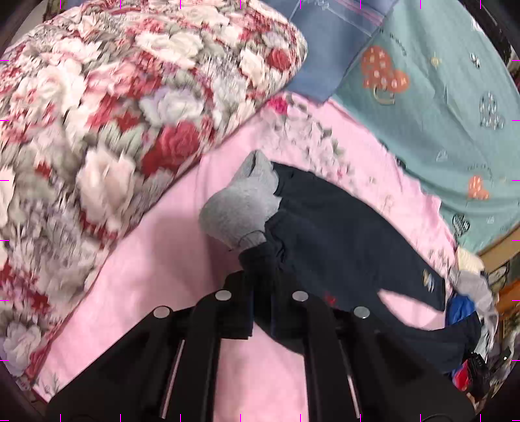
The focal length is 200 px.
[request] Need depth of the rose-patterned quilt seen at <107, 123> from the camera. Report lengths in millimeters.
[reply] approx. 117 mm
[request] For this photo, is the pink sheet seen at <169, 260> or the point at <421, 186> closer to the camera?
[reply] the pink sheet seen at <169, 260>
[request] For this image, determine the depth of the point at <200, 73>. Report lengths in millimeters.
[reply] approx. 194 mm
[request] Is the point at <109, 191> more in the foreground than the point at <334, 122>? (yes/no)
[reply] yes
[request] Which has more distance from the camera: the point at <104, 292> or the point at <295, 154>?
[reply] the point at <295, 154>
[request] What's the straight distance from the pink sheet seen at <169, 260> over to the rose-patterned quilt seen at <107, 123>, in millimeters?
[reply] approx. 147 mm
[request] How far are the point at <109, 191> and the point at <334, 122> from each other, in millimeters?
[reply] approx. 502 mm
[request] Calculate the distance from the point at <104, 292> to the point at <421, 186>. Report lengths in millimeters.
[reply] approx. 844 mm
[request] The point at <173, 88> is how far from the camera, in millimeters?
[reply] approx. 167 mm
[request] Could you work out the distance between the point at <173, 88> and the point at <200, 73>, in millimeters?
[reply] approx. 50 mm
